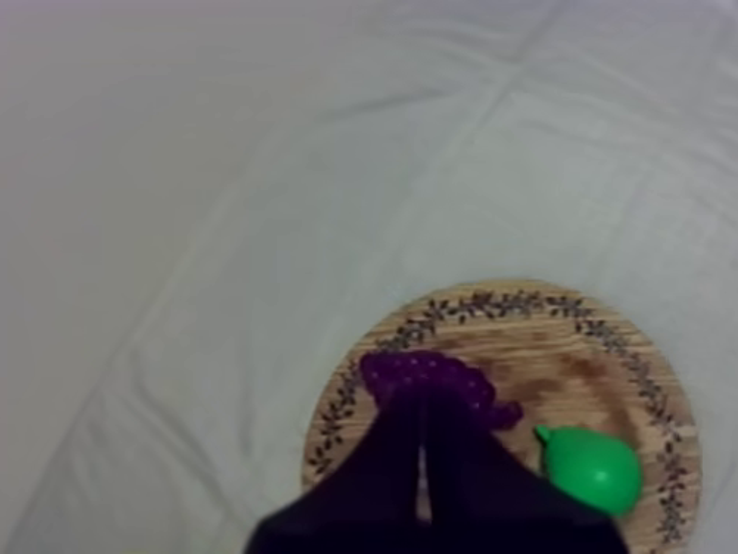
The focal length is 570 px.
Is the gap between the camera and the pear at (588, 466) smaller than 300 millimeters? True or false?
false

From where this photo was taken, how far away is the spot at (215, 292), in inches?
22.5 inches, roughly.

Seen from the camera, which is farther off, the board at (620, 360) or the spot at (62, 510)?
The spot at (62, 510) is the more distant one.

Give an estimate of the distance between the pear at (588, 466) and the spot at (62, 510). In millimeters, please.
Just about 546 millimeters.

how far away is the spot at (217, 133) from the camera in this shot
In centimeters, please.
It's about 58.9 centimeters away.

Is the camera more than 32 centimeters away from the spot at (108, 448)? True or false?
true

